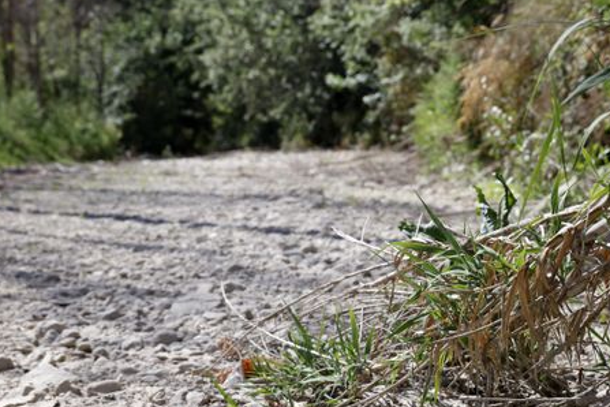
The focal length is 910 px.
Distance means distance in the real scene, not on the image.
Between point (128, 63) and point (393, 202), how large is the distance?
18360 mm

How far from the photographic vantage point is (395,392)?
2280 mm

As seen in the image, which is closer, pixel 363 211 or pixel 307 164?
pixel 363 211

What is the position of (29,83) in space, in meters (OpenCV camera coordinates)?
(-6.67, -2.89, 22.04)

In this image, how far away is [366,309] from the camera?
8.34ft

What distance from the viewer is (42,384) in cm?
286

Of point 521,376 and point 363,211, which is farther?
point 363,211

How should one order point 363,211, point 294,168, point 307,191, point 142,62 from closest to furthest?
point 363,211 → point 307,191 → point 294,168 → point 142,62

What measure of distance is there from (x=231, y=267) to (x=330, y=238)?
969mm

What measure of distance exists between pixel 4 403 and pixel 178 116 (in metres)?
23.2

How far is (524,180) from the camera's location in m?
7.24

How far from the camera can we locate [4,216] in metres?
7.30

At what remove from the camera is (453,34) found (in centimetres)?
1036

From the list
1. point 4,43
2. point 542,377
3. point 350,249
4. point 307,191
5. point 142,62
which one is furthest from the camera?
point 142,62

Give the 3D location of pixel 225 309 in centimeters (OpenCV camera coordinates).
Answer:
(-33, 44, 377)

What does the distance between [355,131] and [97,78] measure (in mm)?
9032

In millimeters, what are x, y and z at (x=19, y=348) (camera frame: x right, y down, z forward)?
(-1065, 543, 3391)

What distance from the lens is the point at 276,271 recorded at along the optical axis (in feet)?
15.0

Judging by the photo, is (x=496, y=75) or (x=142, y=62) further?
(x=142, y=62)

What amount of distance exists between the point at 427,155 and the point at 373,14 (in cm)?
357

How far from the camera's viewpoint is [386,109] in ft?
50.7

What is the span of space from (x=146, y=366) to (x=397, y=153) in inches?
447

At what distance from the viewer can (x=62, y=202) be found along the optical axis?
27.9 ft
